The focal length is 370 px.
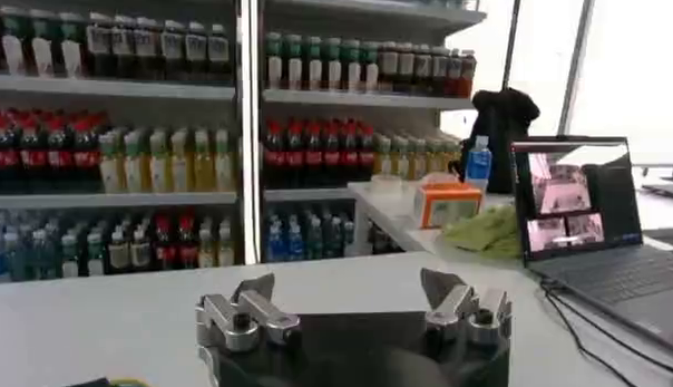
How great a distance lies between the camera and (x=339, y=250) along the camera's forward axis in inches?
58.67

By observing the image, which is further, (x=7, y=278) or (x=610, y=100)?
(x=610, y=100)

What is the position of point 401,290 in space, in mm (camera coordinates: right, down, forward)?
(102, 152, 574)

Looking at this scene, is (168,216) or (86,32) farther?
(168,216)

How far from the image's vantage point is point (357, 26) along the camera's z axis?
5.282 feet

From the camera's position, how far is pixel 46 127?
1172 millimetres

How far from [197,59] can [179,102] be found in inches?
14.12

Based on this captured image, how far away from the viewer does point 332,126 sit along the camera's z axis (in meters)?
1.47

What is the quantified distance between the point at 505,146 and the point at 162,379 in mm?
1202

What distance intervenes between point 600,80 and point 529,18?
26.88 inches

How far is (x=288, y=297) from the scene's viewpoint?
53.8 cm

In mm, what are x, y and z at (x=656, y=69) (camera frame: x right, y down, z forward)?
(2155, -830, 2444)

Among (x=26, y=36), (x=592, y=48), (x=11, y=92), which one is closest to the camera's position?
(x=26, y=36)

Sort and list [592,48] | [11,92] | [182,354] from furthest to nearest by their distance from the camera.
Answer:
[592,48] → [11,92] → [182,354]

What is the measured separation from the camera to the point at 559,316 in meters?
0.52

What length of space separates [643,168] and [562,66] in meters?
1.13

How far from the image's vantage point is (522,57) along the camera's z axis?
2.15 m

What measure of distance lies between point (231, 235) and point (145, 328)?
0.94 metres

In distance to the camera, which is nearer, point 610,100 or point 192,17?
point 192,17

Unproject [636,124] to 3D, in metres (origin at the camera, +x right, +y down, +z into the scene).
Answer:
(2.085, -0.478, 2.513)

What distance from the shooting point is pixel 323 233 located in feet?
4.79

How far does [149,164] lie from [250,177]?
35.4 centimetres

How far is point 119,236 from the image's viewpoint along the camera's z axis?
50.11 inches
